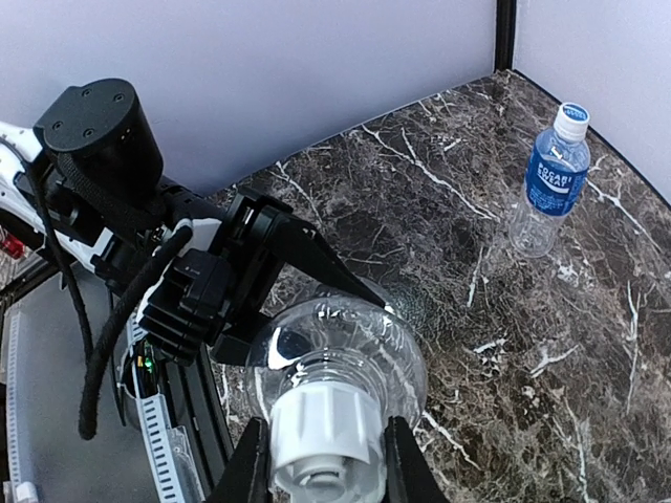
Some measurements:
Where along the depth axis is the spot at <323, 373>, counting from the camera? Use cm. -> ~10 cm.
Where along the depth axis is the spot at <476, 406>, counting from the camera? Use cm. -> ~34 cm.
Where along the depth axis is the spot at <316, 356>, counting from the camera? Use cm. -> ~11 cm.
